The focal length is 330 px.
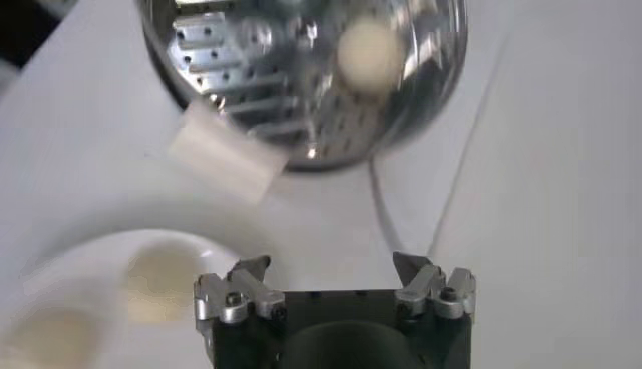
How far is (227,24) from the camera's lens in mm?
317

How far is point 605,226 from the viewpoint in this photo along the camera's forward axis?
0.687 meters

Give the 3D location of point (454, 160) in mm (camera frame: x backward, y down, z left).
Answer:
(-581, -52, -232)

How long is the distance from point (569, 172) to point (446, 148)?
0.305m

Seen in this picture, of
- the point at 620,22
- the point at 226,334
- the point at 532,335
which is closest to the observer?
the point at 226,334

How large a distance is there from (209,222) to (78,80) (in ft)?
0.769

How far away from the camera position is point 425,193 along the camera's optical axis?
55.3 centimetres

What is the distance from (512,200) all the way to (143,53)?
2.120 ft

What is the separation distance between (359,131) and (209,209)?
22.9 cm

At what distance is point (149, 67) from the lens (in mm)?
431

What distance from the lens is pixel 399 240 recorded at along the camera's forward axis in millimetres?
526

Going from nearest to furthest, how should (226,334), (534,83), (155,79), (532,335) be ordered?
(226,334) → (155,79) → (532,335) → (534,83)

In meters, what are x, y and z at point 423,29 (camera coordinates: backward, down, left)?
(-0.352, -0.172, -0.108)

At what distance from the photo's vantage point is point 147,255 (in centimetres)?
39.1

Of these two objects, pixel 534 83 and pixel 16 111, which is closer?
pixel 16 111

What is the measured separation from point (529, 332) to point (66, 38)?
0.839 m

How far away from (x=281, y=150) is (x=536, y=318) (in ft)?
1.979

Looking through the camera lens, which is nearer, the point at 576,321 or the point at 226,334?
the point at 226,334

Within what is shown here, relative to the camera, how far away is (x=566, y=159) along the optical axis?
2.205 feet

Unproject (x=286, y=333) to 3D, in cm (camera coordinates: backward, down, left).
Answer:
(-13.8, 6.0, 1.5)

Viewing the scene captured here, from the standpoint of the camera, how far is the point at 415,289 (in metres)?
0.162

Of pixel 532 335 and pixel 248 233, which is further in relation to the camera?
pixel 532 335

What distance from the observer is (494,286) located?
0.576 m
